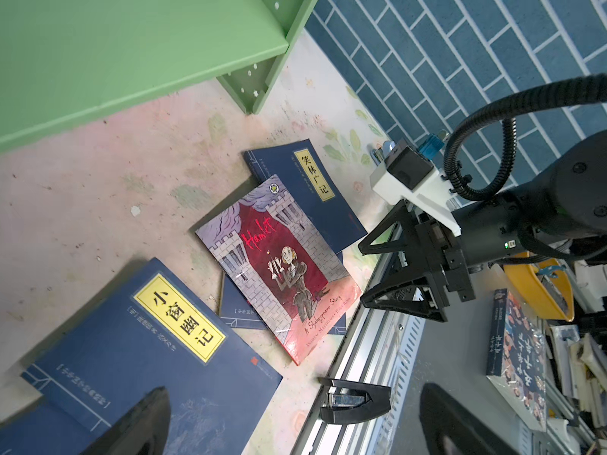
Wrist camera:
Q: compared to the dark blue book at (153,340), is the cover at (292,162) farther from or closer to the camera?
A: farther
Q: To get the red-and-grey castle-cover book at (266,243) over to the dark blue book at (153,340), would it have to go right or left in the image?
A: left
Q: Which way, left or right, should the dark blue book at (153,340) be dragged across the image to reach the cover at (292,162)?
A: right
